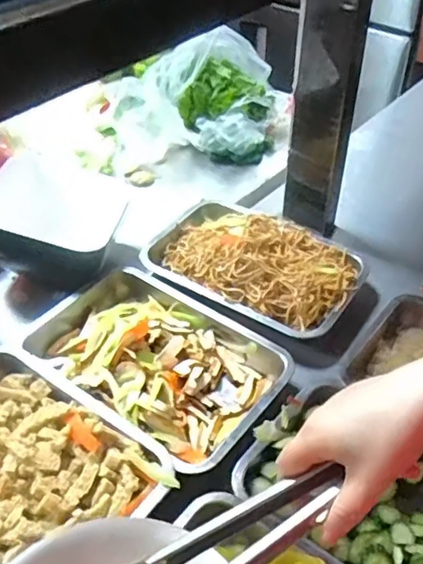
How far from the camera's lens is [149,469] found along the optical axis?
0.59m

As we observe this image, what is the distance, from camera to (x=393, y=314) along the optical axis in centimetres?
76.3

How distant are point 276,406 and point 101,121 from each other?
0.69 m

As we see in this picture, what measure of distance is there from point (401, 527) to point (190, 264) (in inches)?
17.13

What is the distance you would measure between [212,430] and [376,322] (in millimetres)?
253

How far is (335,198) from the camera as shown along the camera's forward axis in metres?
0.92

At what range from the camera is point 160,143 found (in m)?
1.07

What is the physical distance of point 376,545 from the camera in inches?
21.20

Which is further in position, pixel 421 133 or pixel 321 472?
pixel 421 133

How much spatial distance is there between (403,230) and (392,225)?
0.02 meters

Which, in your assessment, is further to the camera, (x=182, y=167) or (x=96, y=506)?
(x=182, y=167)

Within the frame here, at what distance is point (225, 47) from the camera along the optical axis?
1.14 meters

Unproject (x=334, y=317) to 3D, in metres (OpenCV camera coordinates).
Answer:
(0.161, 0.046, 0.759)

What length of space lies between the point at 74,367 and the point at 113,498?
0.18 metres

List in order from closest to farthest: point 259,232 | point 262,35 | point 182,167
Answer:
point 259,232 < point 182,167 < point 262,35

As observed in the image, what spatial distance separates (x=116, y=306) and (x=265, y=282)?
7.78 inches

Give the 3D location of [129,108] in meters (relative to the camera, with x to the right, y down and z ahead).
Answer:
(-0.143, -0.303, 1.078)

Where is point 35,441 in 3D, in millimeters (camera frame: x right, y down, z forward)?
(-186, 169, 614)

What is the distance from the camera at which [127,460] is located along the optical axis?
0.60 metres

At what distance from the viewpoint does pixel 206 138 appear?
3.399 ft

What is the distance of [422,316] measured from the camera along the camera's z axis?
2.477 ft

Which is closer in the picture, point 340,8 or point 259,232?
point 340,8

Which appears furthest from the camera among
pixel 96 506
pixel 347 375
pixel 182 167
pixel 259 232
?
pixel 182 167
